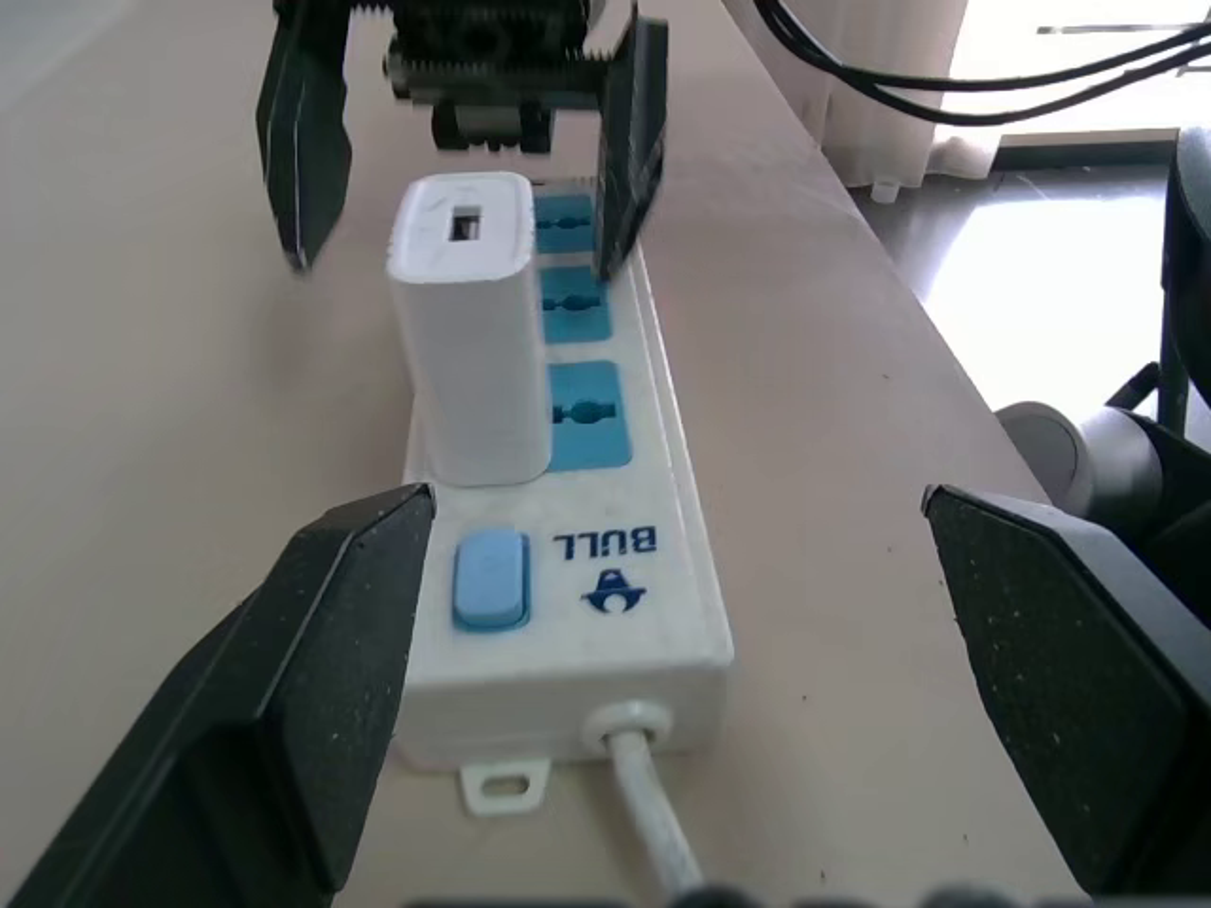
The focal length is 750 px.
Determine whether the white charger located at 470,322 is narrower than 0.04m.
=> Yep.
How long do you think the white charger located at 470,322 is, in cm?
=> 5.8cm.
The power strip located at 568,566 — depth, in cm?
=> 13.3cm.
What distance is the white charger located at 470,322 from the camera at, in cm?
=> 12.0cm.
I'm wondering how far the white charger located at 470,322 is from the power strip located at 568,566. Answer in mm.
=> 46mm.
